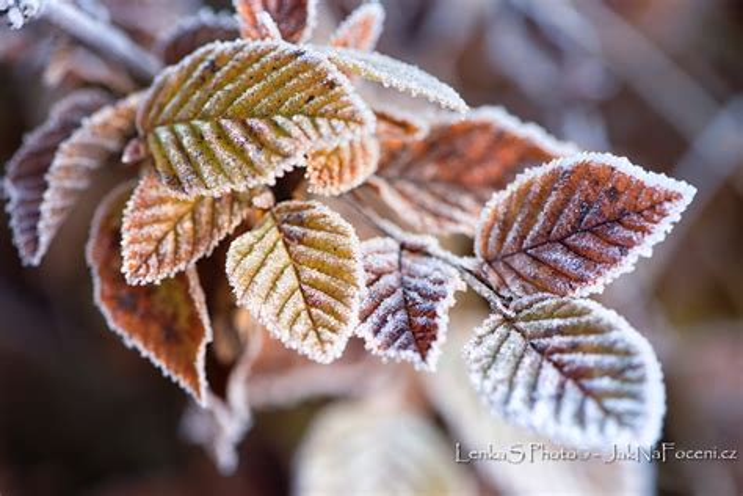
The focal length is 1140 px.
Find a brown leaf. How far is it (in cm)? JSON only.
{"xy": [149, 306], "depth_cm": 27.4}
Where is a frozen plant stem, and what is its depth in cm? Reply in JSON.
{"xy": [434, 255], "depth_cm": 25.9}
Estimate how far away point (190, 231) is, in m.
0.250
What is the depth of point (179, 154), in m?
0.244
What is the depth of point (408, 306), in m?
0.242
